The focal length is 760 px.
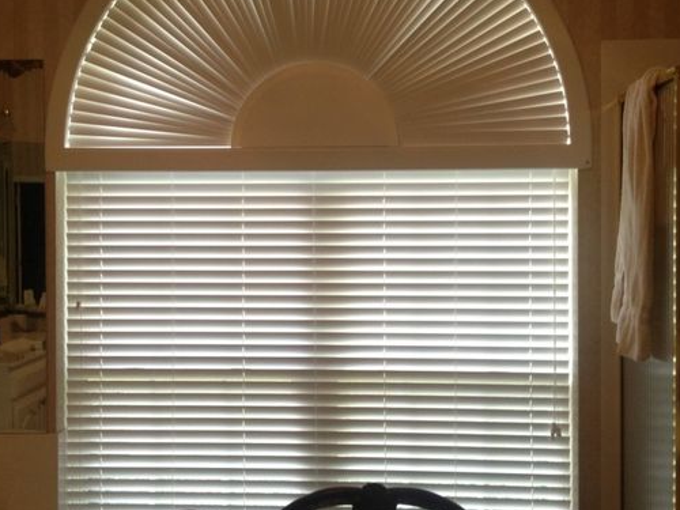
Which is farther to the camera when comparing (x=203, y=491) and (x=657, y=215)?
(x=203, y=491)

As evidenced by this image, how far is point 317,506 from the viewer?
2182 mm

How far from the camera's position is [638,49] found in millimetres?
2256

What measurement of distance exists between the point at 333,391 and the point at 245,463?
1.17 feet

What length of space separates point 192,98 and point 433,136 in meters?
0.75

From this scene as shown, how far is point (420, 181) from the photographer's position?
235 centimetres

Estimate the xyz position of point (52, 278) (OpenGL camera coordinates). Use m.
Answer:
(-0.89, -0.07, -2.31)

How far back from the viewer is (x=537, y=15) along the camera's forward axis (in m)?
2.26

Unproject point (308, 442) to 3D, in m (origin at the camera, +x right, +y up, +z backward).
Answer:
(-0.10, -0.58, -2.37)

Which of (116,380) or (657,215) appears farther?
(116,380)

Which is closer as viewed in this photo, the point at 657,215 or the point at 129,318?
the point at 657,215

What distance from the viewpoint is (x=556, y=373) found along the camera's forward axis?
7.74 feet

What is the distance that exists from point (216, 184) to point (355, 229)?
0.46 meters

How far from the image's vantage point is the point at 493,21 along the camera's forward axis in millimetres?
2298

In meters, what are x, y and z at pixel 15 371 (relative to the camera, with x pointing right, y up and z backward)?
(-1.01, -0.36, -2.32)

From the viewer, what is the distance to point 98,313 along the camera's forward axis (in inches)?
93.5

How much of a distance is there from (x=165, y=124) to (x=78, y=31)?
0.38m

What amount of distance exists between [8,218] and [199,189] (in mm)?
589

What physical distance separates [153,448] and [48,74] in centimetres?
121

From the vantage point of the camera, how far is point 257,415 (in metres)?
2.37

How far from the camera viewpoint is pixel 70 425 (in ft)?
7.79
